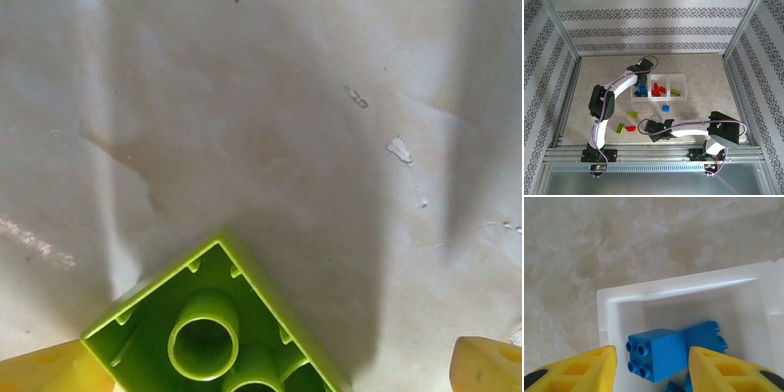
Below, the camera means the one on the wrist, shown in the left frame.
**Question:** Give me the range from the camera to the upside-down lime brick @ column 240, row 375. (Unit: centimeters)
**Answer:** Looking through the camera, the upside-down lime brick @ column 240, row 375 is about 7.8 cm away.

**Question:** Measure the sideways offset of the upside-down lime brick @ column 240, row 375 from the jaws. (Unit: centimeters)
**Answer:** The horizontal offset in the image from the tool tip to the upside-down lime brick @ column 240, row 375 is 0.9 cm left.

